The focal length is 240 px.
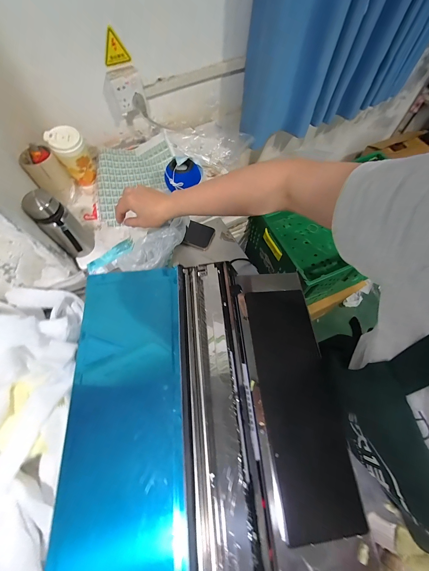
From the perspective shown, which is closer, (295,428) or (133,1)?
(295,428)

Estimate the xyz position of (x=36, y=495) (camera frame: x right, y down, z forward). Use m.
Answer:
(-0.306, 0.362, 0.407)

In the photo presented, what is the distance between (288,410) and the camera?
1.454ft

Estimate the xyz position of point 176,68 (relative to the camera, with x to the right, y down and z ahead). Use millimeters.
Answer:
(-138, -789, 859)

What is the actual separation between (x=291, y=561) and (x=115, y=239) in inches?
28.73

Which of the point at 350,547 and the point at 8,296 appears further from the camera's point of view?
the point at 8,296

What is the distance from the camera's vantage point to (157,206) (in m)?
0.43

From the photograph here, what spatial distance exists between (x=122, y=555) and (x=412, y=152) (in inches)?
80.84

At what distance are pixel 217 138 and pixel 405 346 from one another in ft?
2.84

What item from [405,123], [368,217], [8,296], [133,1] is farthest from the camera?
[405,123]

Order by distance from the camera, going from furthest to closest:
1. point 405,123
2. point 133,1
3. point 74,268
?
point 405,123
point 133,1
point 74,268

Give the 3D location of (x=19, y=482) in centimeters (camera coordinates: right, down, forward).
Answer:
(-34.0, 34.5, 41.3)

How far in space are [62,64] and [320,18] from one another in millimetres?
630

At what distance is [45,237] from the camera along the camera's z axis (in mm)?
556

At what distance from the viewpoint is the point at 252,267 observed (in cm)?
65.3

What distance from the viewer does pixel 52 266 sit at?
0.58 meters

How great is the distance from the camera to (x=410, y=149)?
139.5cm

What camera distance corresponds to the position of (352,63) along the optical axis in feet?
2.85

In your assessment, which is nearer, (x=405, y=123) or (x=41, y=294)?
(x=41, y=294)

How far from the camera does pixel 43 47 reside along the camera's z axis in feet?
1.87

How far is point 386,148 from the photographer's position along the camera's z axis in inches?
54.53

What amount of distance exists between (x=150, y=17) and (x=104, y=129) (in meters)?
0.37

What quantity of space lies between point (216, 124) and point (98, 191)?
54.8 cm
